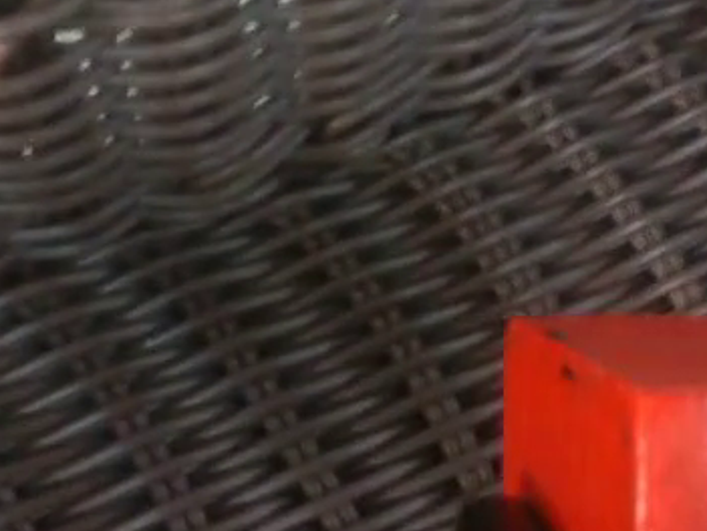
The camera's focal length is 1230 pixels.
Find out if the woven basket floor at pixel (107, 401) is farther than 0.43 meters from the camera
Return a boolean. false
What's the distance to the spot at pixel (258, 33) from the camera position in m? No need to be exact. 0.17
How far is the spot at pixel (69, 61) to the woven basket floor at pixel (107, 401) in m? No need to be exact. 0.05
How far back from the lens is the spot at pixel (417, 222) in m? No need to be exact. 0.20
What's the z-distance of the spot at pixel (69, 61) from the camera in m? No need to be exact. 0.16
